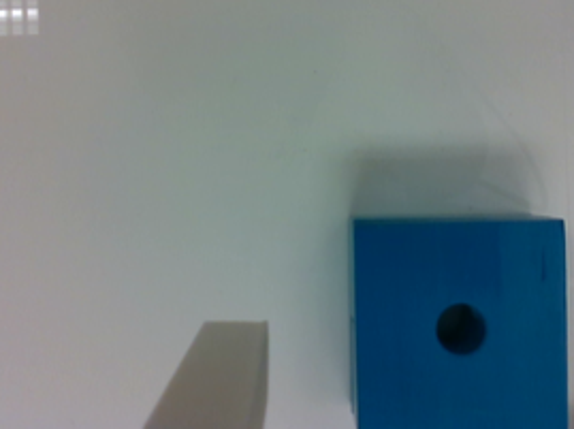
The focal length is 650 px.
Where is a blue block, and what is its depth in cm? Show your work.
Location: (461, 297)
Edge pixels: (355, 323), (564, 323)
Size in pixels = 564 - 355 = 209 px
Real size ≈ 6.8 cm
Depth = focal length * real size / size in pixels = 650 * 6.8 / 209 = 21.1 cm
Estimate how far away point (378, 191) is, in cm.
24.0
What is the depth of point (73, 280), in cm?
23.9
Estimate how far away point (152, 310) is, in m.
0.24
